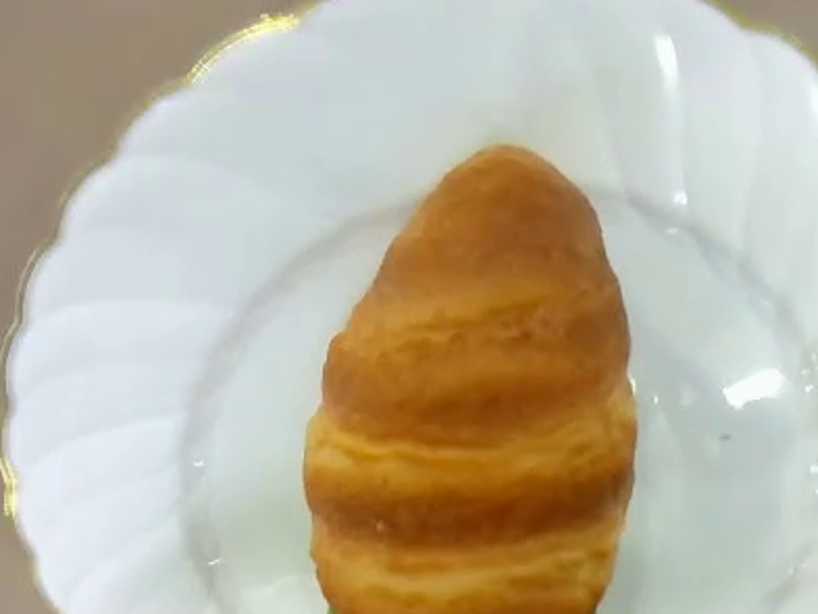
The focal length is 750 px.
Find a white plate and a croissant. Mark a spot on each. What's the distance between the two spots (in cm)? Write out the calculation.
White plate: pixel (802, 242), depth ≈ 12.7 cm
Croissant: pixel (469, 471), depth ≈ 10.9 cm
Difference across the image ≈ 7.5 cm
Depth difference = 12.7 − 10.9 = 1.8 cm
Distance = √(difference across the image² + depth difference²) = √(7.5² + 1.8²) = 7.7 cm
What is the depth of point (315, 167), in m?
0.124
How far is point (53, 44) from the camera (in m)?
0.125
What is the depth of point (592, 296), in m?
0.111
